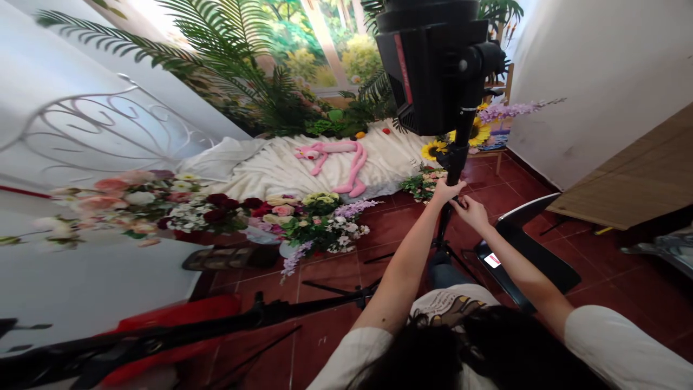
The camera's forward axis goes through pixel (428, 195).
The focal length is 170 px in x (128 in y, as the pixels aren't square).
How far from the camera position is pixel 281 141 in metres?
2.212

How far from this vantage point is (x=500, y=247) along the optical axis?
39.2 centimetres

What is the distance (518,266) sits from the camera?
366mm

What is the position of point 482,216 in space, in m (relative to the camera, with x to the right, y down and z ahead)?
(0.139, 0.071, 0.446)

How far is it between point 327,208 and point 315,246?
36.9cm

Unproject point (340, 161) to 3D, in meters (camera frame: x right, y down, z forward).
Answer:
(-0.904, -0.465, 1.778)

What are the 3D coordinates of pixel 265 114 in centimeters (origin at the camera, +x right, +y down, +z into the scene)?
(-214.9, -141.2, 227.4)

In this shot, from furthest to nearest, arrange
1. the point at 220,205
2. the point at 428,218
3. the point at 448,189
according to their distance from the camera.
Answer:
the point at 220,205 > the point at 448,189 > the point at 428,218

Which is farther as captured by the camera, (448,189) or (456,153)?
(448,189)

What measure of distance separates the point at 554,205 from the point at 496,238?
1481mm

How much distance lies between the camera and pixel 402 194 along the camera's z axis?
1.975 meters

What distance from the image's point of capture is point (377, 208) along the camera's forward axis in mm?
2077

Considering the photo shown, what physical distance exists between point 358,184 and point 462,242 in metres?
1.262

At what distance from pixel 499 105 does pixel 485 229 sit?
872 mm

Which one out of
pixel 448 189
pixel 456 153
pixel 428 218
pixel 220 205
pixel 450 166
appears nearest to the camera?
pixel 456 153

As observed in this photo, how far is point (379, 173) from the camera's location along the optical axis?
5.405 ft

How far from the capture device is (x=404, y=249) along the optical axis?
0.323m

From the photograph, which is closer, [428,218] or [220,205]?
[428,218]

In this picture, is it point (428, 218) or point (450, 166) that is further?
point (428, 218)

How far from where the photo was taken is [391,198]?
2012 millimetres

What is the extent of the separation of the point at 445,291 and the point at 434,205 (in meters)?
0.269

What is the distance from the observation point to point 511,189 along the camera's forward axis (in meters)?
2.308

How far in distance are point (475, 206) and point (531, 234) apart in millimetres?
1744
